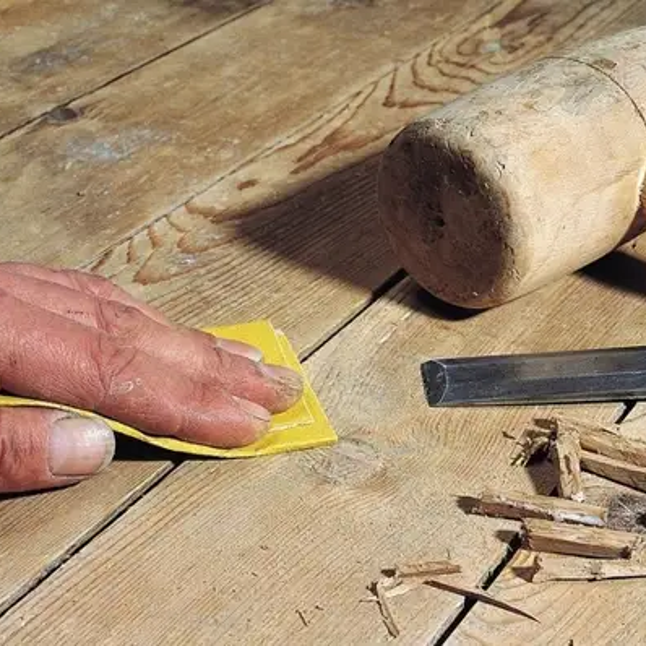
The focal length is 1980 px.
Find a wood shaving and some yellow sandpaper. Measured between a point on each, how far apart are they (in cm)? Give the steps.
Wood shaving: pixel (479, 596), depth ≈ 48.4 cm
Yellow sandpaper: pixel (283, 426), depth ≈ 53.5 cm
Difference in the image plane ≈ 6.4 cm
Depth difference = 53.5 - 48.4 = 5.1 cm
Straight-line distance = sqrt(difference in the image plane^2 + depth difference^2) = sqrt(6.4^2 + 5.1^2) = 8.2 cm
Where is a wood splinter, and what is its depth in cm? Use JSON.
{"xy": [591, 570], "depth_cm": 49.2}
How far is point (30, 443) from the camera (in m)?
0.50
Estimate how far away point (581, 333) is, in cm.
58.3
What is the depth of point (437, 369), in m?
0.56
